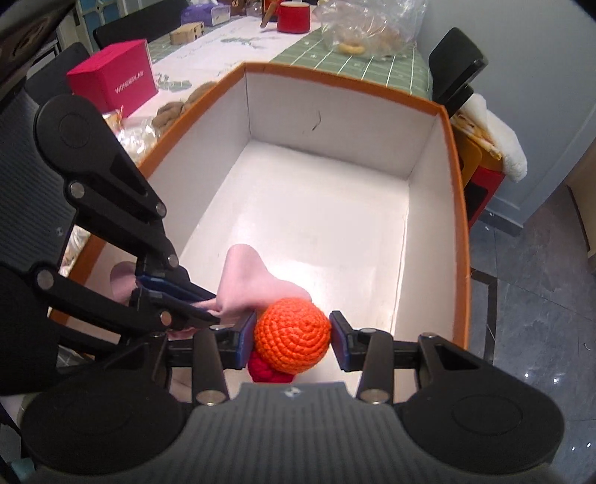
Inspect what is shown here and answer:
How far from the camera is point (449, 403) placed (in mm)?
49

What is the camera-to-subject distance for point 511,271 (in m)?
1.075

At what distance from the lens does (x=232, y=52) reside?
0.505 meters

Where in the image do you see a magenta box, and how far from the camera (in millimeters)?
[115, 80], 310 millimeters

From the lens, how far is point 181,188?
0.719 feet

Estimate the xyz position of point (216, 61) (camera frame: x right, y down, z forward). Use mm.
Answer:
(-162, -405, 478)

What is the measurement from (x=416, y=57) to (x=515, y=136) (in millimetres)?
435

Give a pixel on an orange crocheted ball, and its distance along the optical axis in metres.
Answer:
[292, 337], 0.131 metres

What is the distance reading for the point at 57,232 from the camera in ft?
0.265

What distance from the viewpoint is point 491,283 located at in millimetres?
1044

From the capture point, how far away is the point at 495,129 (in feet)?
2.049

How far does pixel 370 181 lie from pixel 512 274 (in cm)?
127.0

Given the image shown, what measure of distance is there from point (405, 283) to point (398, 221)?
0.078 metres

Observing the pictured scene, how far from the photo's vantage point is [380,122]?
0.829 feet

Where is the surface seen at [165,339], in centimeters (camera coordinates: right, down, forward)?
(-4.4, 3.0, 8.6)

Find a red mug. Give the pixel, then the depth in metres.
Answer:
[294,16], 0.539 metres

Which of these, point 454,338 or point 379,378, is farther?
point 454,338

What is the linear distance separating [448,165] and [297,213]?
15.3 cm

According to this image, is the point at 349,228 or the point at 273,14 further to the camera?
the point at 273,14

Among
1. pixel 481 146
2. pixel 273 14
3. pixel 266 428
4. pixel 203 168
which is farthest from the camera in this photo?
pixel 481 146

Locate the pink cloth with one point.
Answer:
(245,282)
